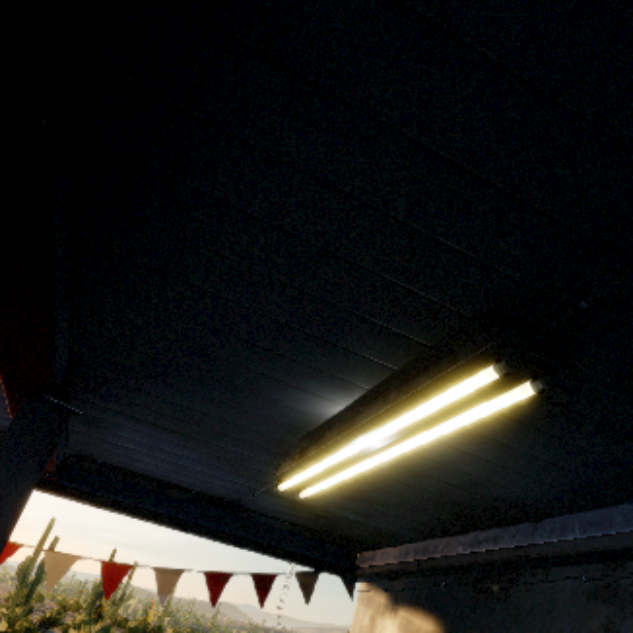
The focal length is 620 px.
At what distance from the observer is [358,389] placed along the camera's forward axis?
10.7 ft

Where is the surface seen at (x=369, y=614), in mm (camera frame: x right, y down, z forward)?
(653, 3443, 6976)

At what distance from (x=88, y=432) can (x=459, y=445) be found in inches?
130

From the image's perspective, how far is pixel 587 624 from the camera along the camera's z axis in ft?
12.5

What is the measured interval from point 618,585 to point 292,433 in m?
2.35

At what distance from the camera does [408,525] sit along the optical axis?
563 centimetres

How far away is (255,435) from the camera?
14.5 ft

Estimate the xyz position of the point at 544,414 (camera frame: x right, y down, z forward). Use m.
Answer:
(1.14, 0.50, 2.90)

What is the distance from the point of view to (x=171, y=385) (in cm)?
396

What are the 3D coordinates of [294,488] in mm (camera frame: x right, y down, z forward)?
(-149, 1524, 5466)

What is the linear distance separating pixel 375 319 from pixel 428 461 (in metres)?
1.72

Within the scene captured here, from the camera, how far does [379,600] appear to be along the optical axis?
688cm

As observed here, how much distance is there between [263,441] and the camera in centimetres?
450

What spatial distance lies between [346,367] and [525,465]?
4.47ft

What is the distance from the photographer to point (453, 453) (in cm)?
370

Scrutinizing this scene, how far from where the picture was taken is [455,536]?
5.50 meters
